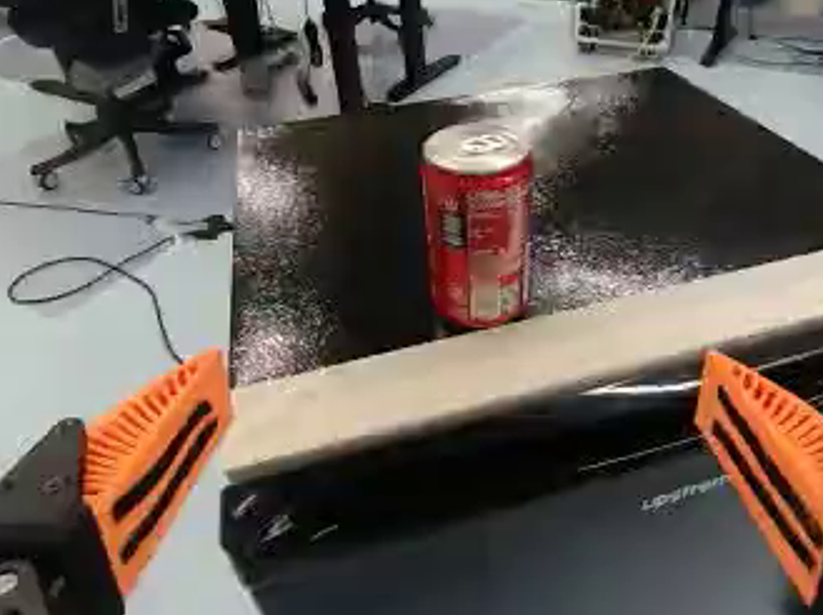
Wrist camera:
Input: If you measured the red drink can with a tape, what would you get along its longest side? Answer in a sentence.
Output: The true length of the red drink can, not its pixel size, is 115 mm.
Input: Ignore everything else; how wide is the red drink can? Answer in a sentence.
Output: Edge to edge, the red drink can spans 53 mm.
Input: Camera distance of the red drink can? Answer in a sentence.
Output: The red drink can is at a depth of 300 mm.
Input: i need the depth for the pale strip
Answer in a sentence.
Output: From the viewpoint of this photo, the pale strip is 322 mm away.
